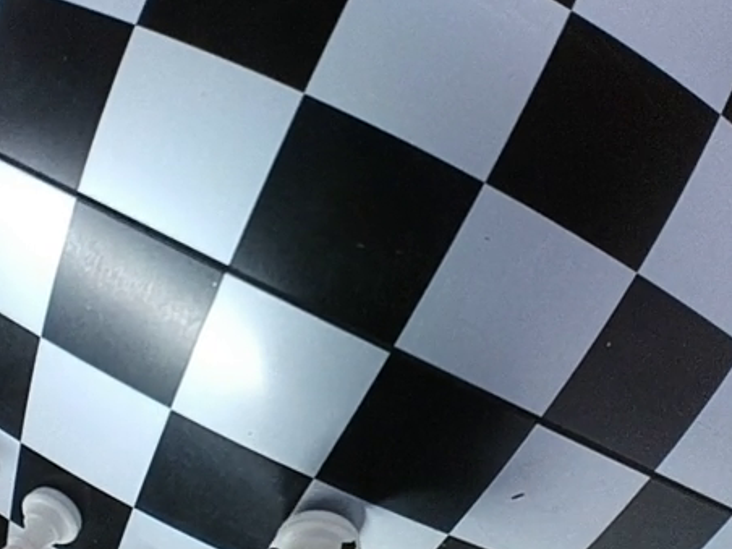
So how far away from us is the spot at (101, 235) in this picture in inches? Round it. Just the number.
4

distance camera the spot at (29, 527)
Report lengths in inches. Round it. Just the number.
4

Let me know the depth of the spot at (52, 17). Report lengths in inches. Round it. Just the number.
3

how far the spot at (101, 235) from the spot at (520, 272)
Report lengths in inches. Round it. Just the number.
3

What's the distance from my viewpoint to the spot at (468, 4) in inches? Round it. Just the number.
3

